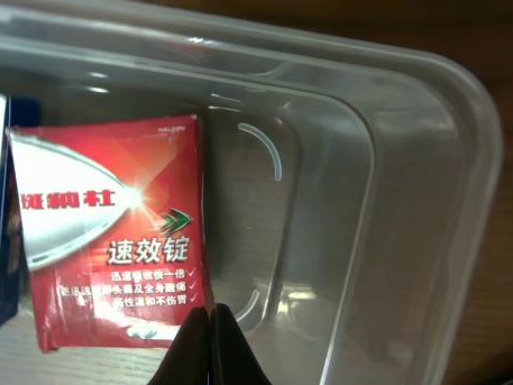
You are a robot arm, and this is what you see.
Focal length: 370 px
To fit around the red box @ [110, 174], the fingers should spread 6.5 centimetres.
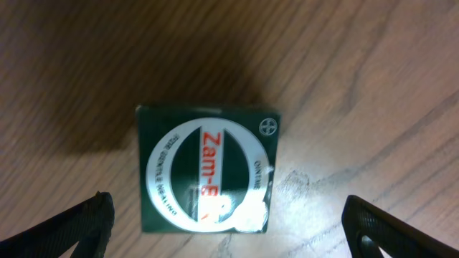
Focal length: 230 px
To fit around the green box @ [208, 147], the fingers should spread 6.1 centimetres.
